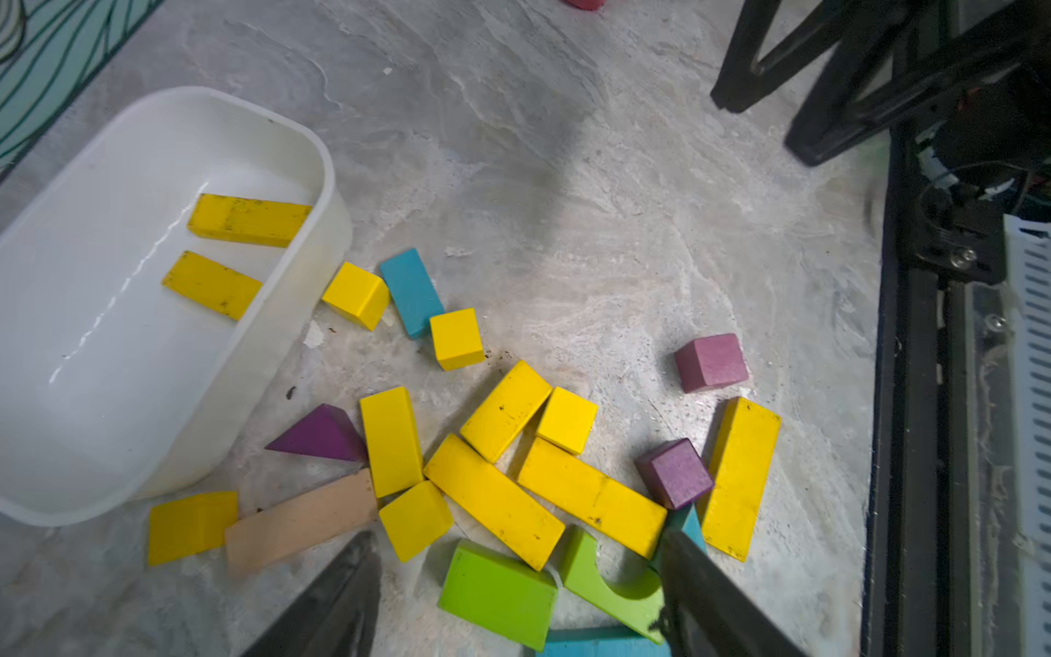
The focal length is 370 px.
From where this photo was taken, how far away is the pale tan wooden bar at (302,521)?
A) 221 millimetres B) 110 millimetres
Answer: A
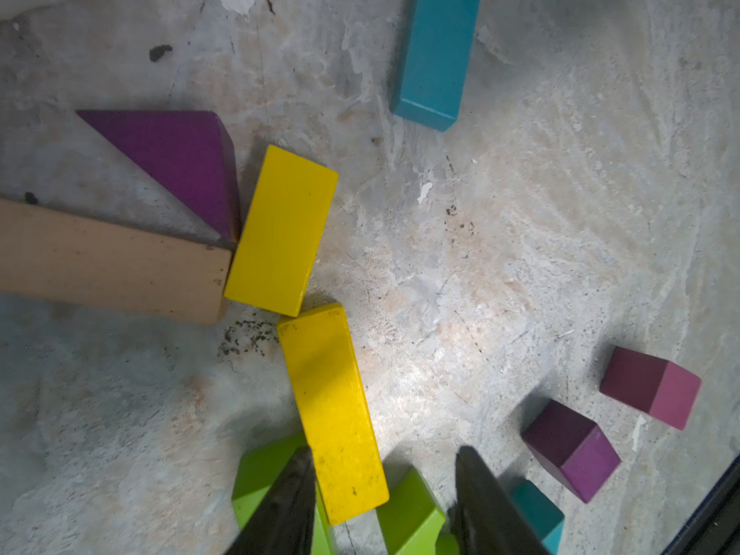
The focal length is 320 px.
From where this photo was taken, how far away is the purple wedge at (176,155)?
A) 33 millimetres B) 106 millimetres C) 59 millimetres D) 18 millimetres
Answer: B
